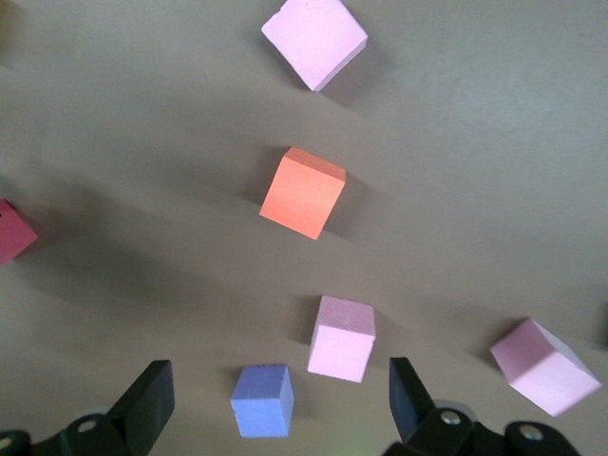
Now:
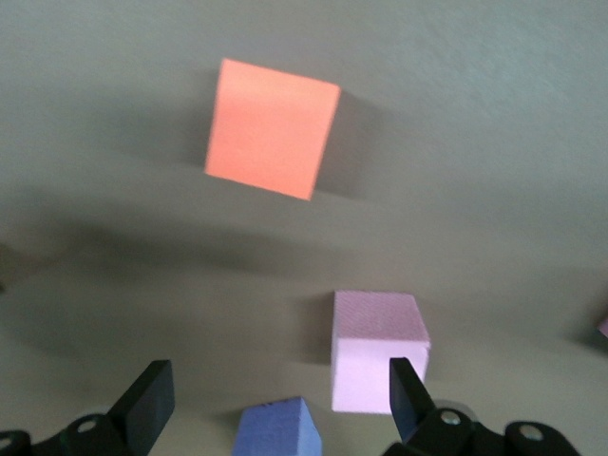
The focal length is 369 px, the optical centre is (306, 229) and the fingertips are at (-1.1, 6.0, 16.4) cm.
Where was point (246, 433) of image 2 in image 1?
[245, 382]
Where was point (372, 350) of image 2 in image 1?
[339, 336]
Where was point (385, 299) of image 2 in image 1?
[353, 306]
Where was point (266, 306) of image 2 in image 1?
[274, 298]
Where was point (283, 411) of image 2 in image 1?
[272, 371]
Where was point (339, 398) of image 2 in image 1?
[313, 364]
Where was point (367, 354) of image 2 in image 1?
[335, 338]
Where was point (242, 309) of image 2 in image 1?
[257, 297]
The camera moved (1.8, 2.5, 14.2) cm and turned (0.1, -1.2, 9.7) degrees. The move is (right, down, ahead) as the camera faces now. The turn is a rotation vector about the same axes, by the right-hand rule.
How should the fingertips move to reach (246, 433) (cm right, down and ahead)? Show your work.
In image 1: (245, 382)
Lens distortion: small
Without the rotation = (245, 382) rotated by (-0.1, 1.2, -9.7) degrees = (279, 390)
Disparity in y = 390 - 433 = -43 px
Pixels from centre = 390 - 229 = 161 px
Depth = (focal length · move down - pixels from centre · move ahead) / disparity = (369 · 2.5 - 161 · 14.2) / (-43) = (922.5 - 2286.2) / (-43) = -1363.7 / (-43) = 31.7 cm
Right of the camera ≈ -5.2 cm
Down from the camera ≈ 17.7 cm
Offset = (right, down, depth) - fingertips = (-5.2, 17.7, 31.7) - (-1.1, 6.0, 16.4) = (-4.1, 11.7, 15.3) cm
Is that point where the fingertips would close? no
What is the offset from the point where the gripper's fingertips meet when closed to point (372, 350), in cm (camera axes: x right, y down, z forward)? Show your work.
In image 1: (339, 336)
Lens distortion: small
Without the rotation = (339, 336) rotated by (-0.1, 1.2, -9.7) degrees = (364, 329)
Disparity in y = 329 - 350 = -21 px
Pixels from centre = 329 - 229 = 100 px
Depth = (focal length · move down - pixels from centre · move ahead) / disparity = (369 · 2.5 - 100 · 14.2) / (-21) = (922.5 - 1420) / (-21) = -497.5 / (-21) = 23.7 cm
Right of the camera = (x - centre x) · depth / focal length = (372 - 306) · 23.7 / 369 = 4.2 cm
Down from the camera = (y - centre y) · depth / focal length = (350 - 229) · 23.7 / 369 = 7.8 cm
Offset = (right, down, depth) - fingertips = (4.2, 7.8, 23.7) - (-1.1, 6.0, 16.4) = (5.3, 1.8, 7.3) cm
Is that point where the fingertips would close? no
